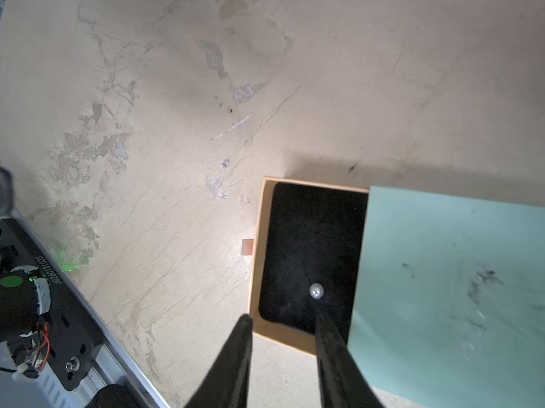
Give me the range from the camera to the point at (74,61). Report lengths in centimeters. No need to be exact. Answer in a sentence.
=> From where the picture was taken, the point at (74,61) is about 25 cm away.
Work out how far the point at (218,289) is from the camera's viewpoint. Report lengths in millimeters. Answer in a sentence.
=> Looking through the camera, the point at (218,289) is about 187 mm away.
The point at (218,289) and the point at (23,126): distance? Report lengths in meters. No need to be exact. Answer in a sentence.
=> The distance of the point at (218,289) from the point at (23,126) is about 0.32 m.
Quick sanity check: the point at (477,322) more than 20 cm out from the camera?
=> no
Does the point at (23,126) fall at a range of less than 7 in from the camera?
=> no
